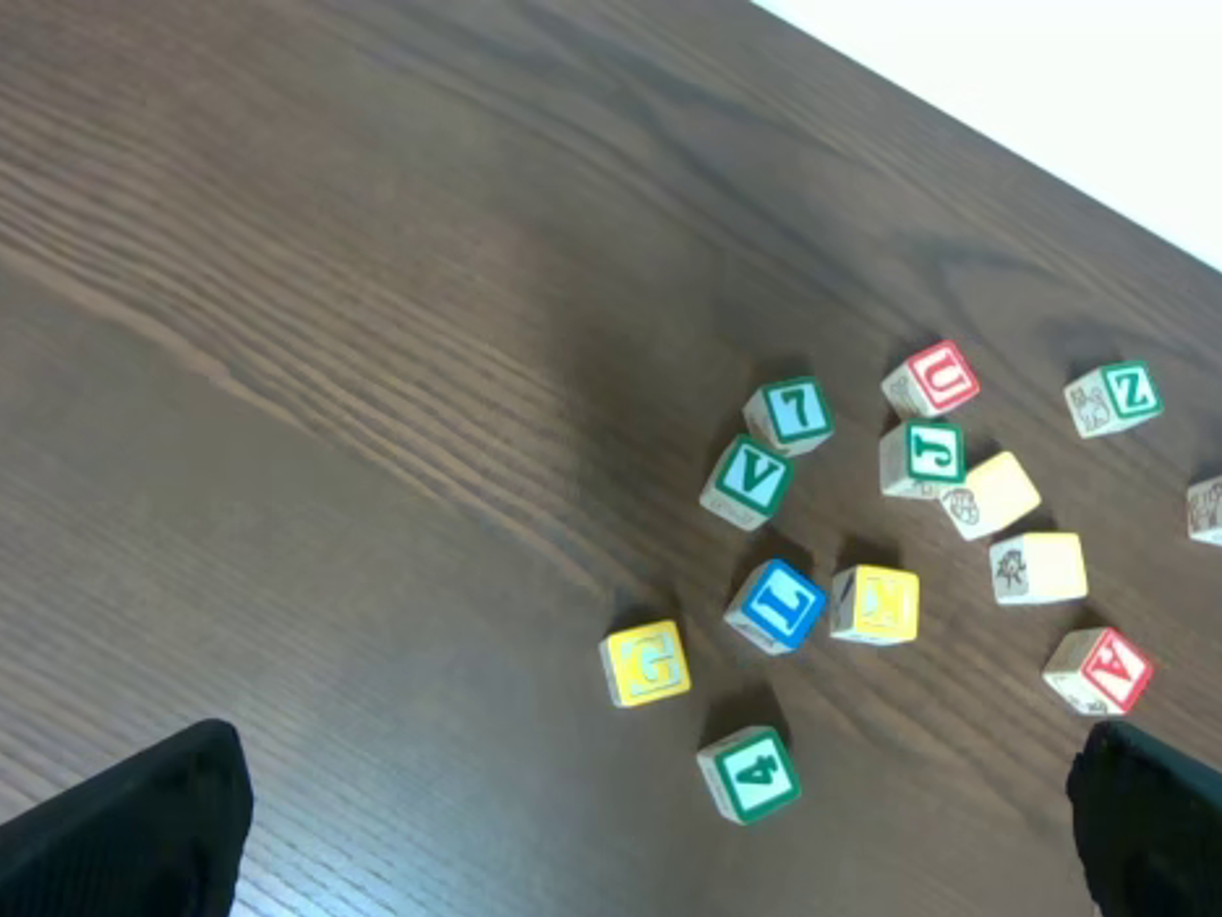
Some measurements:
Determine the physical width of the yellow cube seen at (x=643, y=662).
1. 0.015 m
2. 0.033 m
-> 2
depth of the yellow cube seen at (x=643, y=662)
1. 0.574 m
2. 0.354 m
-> 2
